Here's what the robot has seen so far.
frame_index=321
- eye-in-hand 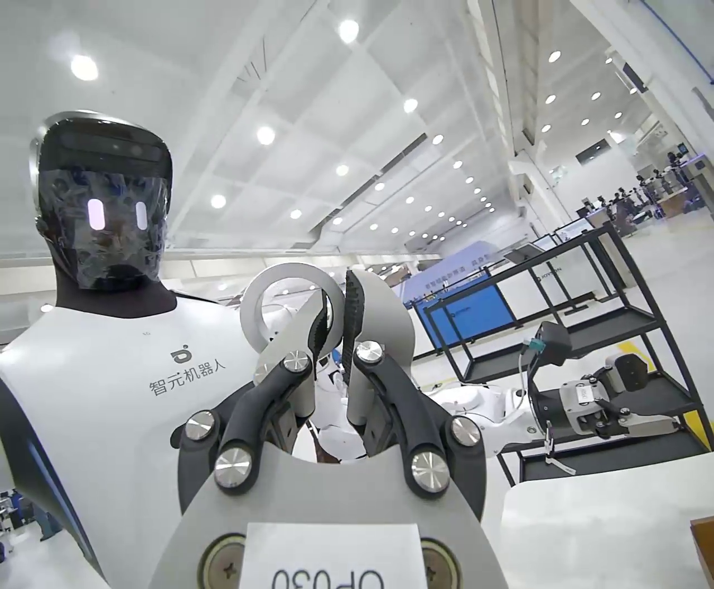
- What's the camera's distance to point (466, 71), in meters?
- around 3.52 m
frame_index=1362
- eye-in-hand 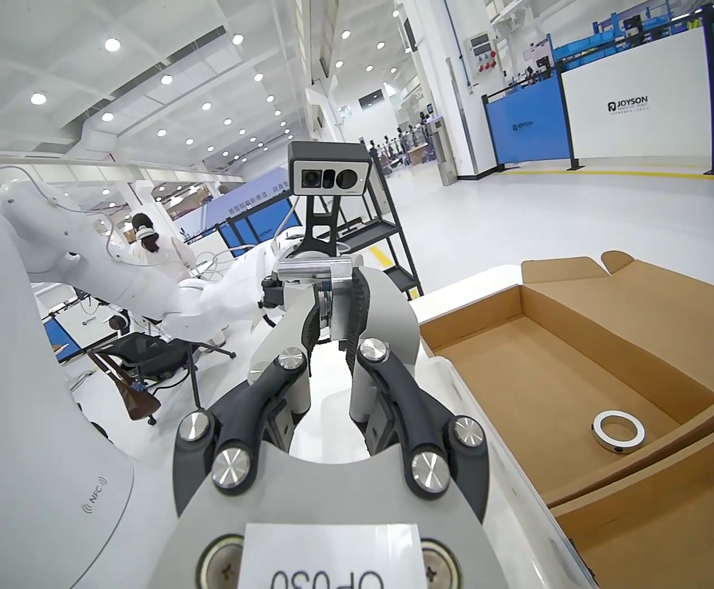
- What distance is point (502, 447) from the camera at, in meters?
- around 0.26 m
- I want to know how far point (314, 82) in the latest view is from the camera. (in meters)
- around 4.63 m
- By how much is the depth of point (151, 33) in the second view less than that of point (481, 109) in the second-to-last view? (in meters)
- 1.23 m
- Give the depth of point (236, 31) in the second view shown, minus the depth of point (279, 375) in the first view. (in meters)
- 3.55 m
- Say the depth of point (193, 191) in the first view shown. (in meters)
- around 3.55 m
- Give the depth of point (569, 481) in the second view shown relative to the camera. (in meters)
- around 0.27 m
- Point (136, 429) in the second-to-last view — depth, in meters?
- around 0.23 m
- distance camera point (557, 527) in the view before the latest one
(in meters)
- around 0.40 m
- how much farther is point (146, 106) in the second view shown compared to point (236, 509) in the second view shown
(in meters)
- around 4.03 m
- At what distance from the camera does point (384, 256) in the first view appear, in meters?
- around 6.14 m
